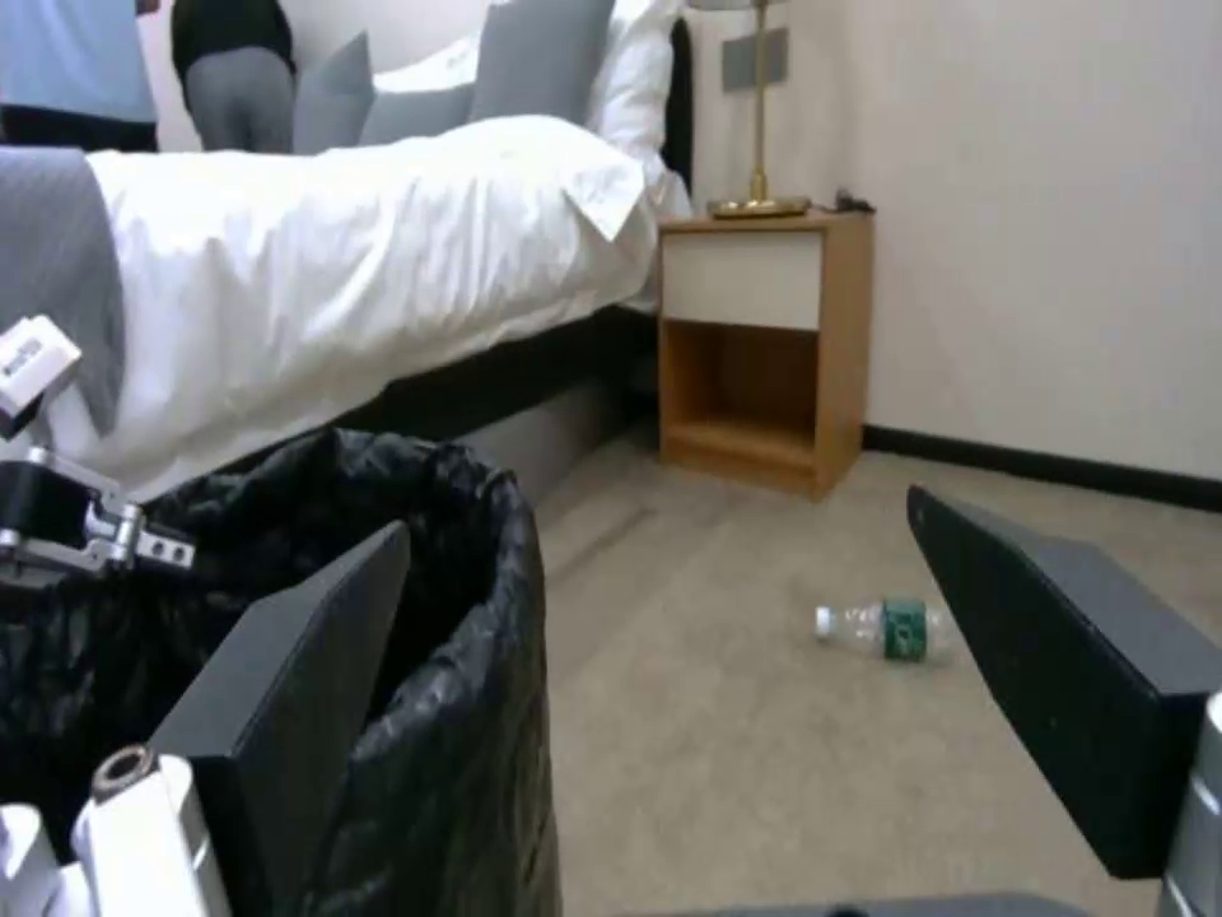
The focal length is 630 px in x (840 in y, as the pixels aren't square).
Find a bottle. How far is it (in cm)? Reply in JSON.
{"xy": [892, 628], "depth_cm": 86.2}
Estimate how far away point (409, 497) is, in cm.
37.7
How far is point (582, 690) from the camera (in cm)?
87.2
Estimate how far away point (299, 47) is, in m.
2.597
